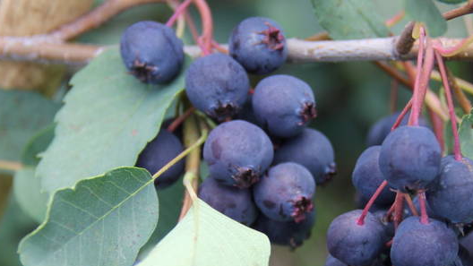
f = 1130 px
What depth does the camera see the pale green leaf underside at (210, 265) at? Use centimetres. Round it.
20
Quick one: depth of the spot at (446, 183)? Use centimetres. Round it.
21
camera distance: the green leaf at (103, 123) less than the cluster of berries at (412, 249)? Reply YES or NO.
NO
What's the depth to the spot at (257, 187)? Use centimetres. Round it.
23
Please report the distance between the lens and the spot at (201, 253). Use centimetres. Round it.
20
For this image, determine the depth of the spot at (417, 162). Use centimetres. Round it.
20
